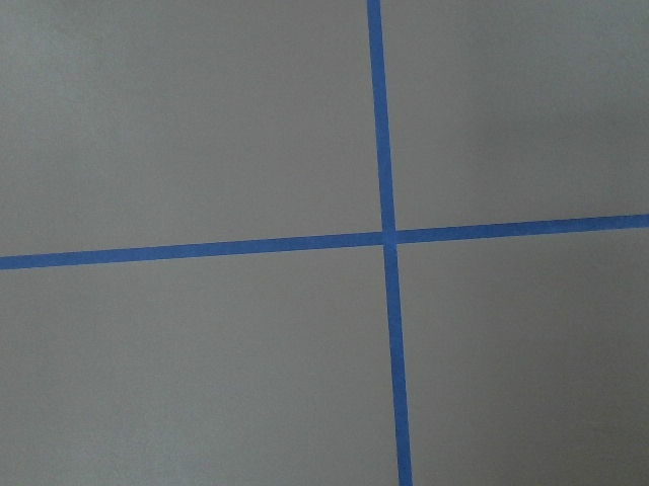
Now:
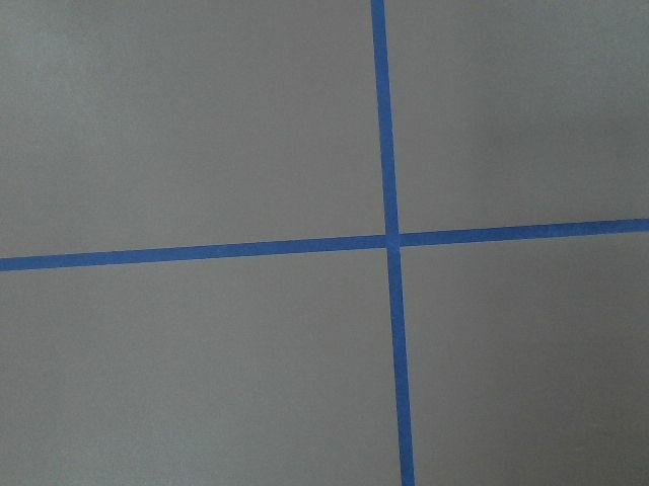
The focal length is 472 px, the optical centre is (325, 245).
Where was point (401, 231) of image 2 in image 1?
[397, 228]
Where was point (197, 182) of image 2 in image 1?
[191, 180]
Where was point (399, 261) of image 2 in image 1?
[395, 259]
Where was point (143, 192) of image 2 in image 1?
[137, 190]
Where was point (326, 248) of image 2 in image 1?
[322, 246]
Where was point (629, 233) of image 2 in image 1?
[628, 229]
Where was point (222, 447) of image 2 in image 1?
[218, 446]
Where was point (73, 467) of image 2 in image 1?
[68, 467]
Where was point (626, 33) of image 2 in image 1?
[625, 27]
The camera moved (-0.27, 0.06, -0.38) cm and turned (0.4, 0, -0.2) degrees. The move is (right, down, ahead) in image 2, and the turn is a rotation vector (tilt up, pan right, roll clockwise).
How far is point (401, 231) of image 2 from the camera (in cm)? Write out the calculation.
Same point in image 1: (397, 228)
Lens distortion: small
Without the rotation = (397, 228) rotated by (-0.4, 0, 0.2) degrees = (397, 232)
Shift in x = 397 - 401 = -4 px, too small to triangulate
Depth by eye: about 35.8 cm
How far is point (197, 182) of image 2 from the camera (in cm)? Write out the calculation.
Same point in image 1: (191, 180)
Lens distortion: small
Without the rotation = (191, 180) rotated by (-0.4, 0, 0.2) degrees = (191, 183)
Shift in x = 191 - 197 = -6 px, too small to triangulate
Depth by eye: about 36.4 cm
